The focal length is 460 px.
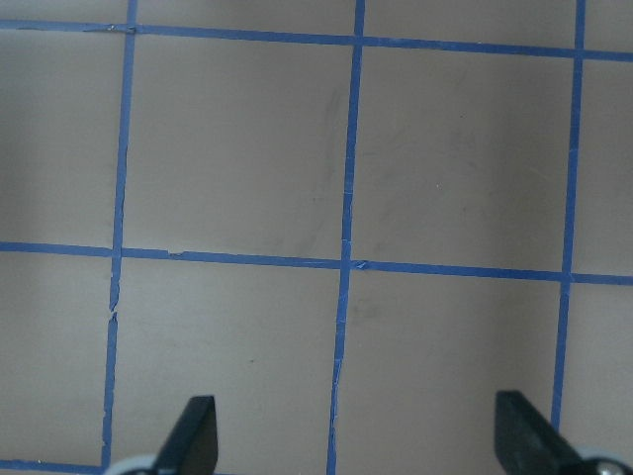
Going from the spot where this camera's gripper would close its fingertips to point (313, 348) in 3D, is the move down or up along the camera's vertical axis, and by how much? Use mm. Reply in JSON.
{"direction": "down", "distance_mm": 60}

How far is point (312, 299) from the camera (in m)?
0.494

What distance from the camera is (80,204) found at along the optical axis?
0.491 metres

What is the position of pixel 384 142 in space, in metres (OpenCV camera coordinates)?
(0.071, -0.104, 0.491)

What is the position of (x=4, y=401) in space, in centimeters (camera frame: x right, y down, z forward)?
(-33.9, 17.5, 49.3)

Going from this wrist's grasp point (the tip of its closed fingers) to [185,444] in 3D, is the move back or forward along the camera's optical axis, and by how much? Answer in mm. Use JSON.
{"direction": "back", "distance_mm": 44}

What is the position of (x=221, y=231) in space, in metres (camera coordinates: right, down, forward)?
(-0.104, -0.009, 0.492)

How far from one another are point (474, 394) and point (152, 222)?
1.288ft

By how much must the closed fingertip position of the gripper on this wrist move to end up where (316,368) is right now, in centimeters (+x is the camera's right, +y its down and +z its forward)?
(-1.4, 8.1, 33.4)

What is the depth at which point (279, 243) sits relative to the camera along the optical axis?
49.3 cm

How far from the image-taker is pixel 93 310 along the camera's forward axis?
493 millimetres

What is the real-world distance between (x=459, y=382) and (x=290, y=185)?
0.280 meters

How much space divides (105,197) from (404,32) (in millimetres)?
365

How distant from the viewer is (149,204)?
492 mm

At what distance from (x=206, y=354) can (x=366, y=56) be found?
36.2 cm

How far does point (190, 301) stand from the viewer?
49.3 centimetres

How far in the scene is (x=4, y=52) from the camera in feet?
1.604

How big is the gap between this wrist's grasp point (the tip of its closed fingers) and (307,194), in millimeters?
349

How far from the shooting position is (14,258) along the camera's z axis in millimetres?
492

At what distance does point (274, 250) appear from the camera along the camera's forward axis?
0.493 m

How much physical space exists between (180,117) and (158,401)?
30.6 cm

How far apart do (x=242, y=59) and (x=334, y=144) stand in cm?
13.4
